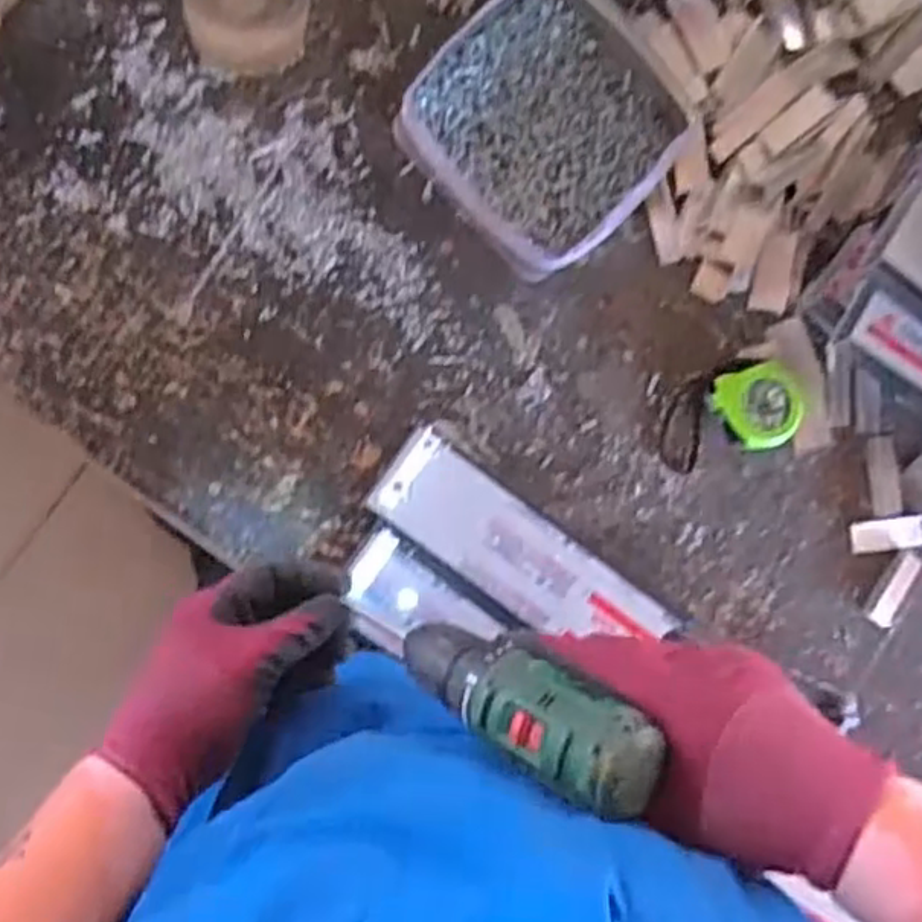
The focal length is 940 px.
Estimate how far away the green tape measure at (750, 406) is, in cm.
75.7
